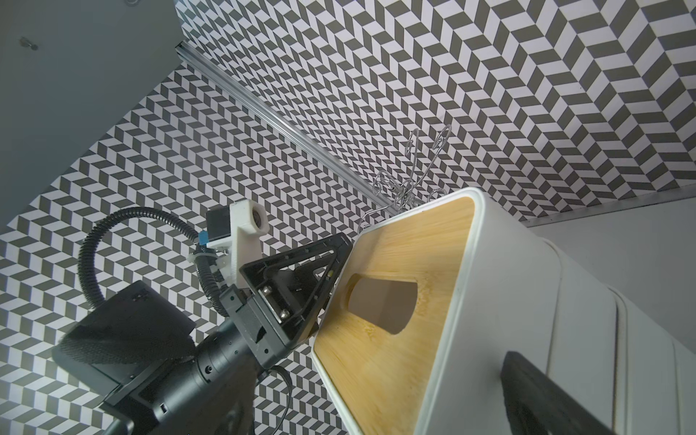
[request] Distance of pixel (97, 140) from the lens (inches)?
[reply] 23.5
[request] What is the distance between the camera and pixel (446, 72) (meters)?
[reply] 0.408
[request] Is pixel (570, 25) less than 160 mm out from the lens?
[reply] no
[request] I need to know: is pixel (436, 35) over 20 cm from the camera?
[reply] yes
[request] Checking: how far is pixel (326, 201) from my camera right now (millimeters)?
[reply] 808
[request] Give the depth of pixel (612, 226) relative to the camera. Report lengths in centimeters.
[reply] 41.4
